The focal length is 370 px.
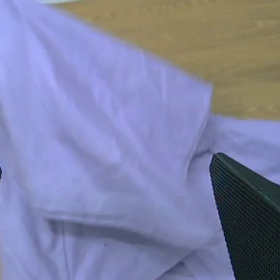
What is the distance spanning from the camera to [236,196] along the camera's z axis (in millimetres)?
124

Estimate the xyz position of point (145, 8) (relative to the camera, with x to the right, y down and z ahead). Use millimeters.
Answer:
(10, -239, 658)

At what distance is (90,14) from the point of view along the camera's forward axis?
2.237ft

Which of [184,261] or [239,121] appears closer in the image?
[184,261]

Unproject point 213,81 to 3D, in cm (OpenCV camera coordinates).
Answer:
(10.6, -8.7, 54.6)

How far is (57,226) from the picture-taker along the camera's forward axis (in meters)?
0.48

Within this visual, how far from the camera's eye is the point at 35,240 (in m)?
0.47

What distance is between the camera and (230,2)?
62.2 centimetres

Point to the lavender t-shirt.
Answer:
[97, 170]

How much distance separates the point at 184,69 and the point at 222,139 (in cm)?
13.4

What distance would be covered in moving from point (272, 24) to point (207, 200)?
0.31 m

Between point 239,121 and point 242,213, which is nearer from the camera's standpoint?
point 242,213

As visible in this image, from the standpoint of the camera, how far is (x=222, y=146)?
0.49 m

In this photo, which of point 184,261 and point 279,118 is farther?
point 279,118

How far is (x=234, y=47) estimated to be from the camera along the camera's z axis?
1.867 feet

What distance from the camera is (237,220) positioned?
124mm

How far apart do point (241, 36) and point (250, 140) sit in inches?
7.31

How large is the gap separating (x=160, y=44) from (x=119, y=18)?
0.11 meters
